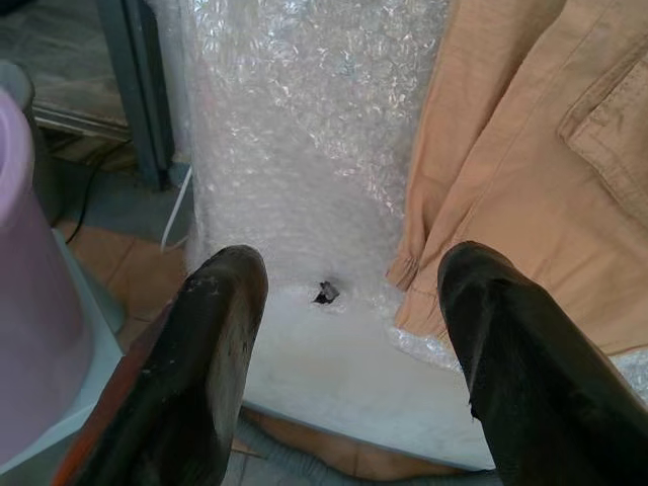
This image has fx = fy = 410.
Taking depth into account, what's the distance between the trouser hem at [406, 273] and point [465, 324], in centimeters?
~15.8 cm
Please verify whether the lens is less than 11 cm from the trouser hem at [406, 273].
no
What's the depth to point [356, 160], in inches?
~8.4 in
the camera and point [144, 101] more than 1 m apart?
no
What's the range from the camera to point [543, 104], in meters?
~0.161 m
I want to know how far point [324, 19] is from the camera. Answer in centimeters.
~17.3 cm
